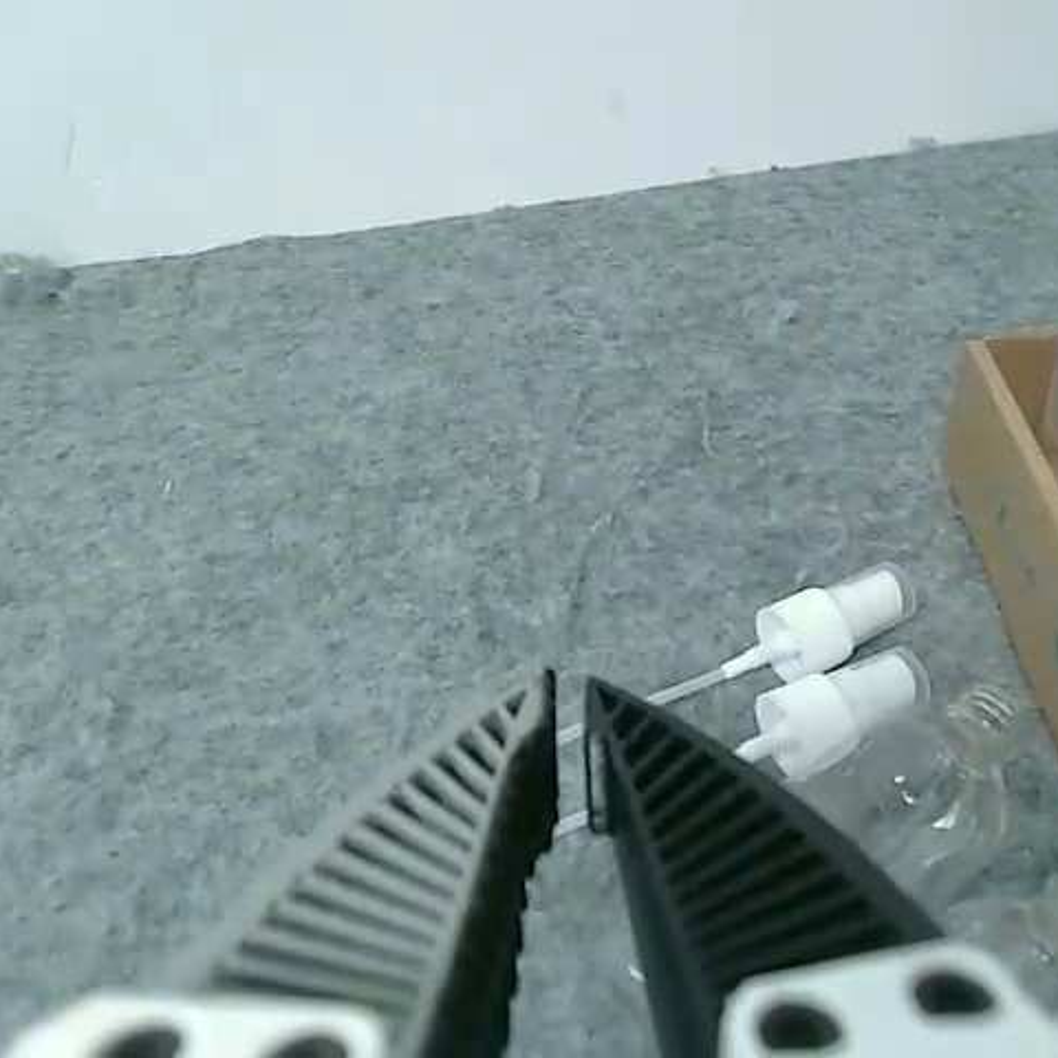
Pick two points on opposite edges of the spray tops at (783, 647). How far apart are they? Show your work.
True size ≈ 2.1 cm
Opposite edges: (765, 610), (798, 677)
Size in pixels = √((798 − 765)² + (677 − 610)²) = 75 px
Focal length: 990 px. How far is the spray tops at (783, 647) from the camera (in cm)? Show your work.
Depth = focal length × true size ÷ size in pixels = 990 × 2.1 ÷ 75 = 27.7 cm
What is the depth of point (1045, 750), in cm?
26.5
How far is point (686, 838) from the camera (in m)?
0.100
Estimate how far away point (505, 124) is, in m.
0.446
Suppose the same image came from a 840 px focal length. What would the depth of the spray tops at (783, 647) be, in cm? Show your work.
Depth = focal length × true size ÷ size in pixels = 840 × 2.1 ÷ 75 = 23.5 cm
